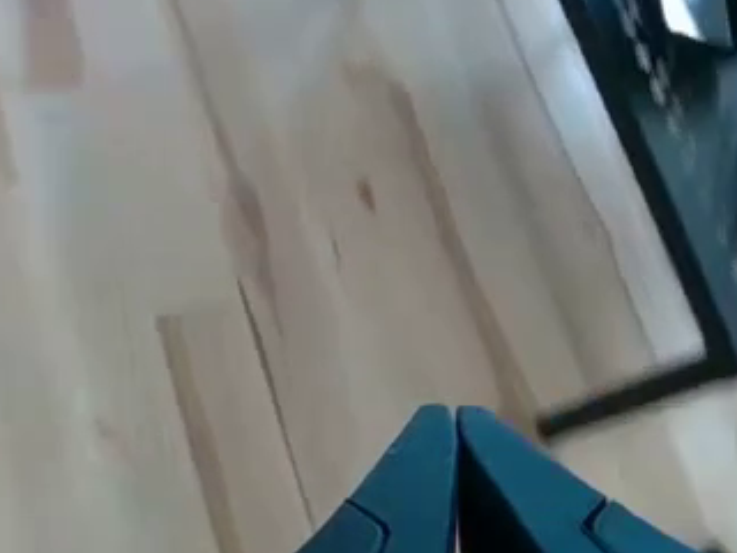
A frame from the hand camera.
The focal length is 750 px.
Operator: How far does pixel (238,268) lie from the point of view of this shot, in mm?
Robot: It's 383 mm away.
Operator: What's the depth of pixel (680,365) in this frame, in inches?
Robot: About 11.5 in.
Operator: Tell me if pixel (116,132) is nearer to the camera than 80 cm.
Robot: yes
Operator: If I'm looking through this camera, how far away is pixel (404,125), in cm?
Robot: It's about 44.8 cm away.
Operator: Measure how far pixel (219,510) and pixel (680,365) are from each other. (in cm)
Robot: I get 20.9 cm.
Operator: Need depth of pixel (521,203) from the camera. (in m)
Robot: Its depth is about 0.454 m.
